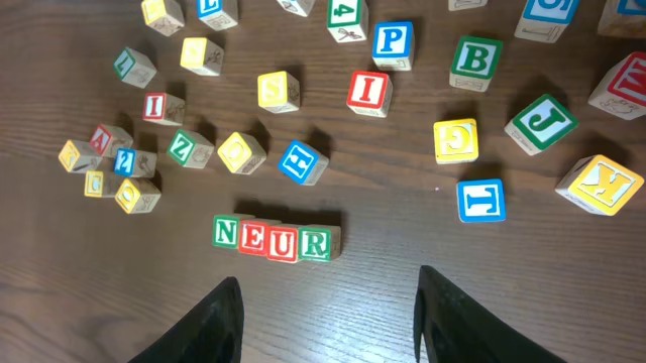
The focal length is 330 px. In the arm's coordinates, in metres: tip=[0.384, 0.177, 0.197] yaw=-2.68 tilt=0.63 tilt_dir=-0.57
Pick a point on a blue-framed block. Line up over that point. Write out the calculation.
Blue-framed block: pixel (495, 215)
Spot straight below the gripper: (403, 244)
Error right in the image ≈ 0.068 m
Error up in the image ≈ 0.025 m
Image right, in the arm's axes = (cos(yaw), sin(yaw)) = (cos(-2.68), sin(-2.68)) = (-0.895, -0.445)
Image up, in the arm's axes = (-sin(yaw), cos(yaw)) = (0.445, -0.895)
Move = error right × image right + error up × image up = 0.068 × (-0.895, -0.445) + 0.025 × (0.445, -0.895) = (-0.050, -0.053) m
Goal = tip + move = (0.384, 0.177) + (-0.050, -0.053) = (0.334, 0.124) m
Distance to move = √((-0.050)² + (-0.053)²) = 0.073 m
Lined up to begin with (within 0.02 m)? 0.073 ≥ 0.02, so no
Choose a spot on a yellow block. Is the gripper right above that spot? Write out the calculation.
Yellow block: pixel (456, 132)
Spot straight below the gripper: (403, 244)
Error right in the image ≈ 0.045 m
Error up in the image ≈ 0.087 m
Image right, in the arm's axes = (cos(yaw), sin(yaw)) = (cos(-2.68), sin(-2.68)) = (-0.895, -0.445)
Image up, in the arm's axes = (-sin(yaw), cos(yaw)) = (0.445, -0.895)
Move = error right × image right + error up × image up = 0.045 × (-0.895, -0.445) + 0.087 × (0.445, -0.895) = (-0.002, -0.098) m
Goal = tip + move = (0.384, 0.177) + (-0.002, -0.098) = (0.382, 0.079) m
Distance to move = √((-0.002)² + (-0.098)²) = 0.098 m
Lined up (within 0.02 m)? 0.098 ≥ 0.02, so no
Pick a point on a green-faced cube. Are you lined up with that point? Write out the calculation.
Green-faced cube: pixel (541, 125)
Spot straight below the gripper: (403, 244)
Error right in the image ≈ 0.101 m
Error up in the image ≈ 0.088 m
Image right, in the arm's axes = (cos(yaw), sin(yaw)) = (cos(-2.68), sin(-2.68)) = (-0.895, -0.445)
Image up, in the arm's axes = (-sin(yaw), cos(yaw)) = (0.445, -0.895)
Move = error right × image right + error up × image up = 0.101 × (-0.895, -0.445) + 0.088 × (0.445, -0.895) = (-0.051, -0.124) m
Goal = tip + move = (0.384, 0.177) + (-0.051, -0.124) = (0.333, 0.053) m
Distance to move = √((-0.051)² + (-0.124)²) = 0.134 m
Lined up (within 0.02 m)? 0.134 ≥ 0.02, so no
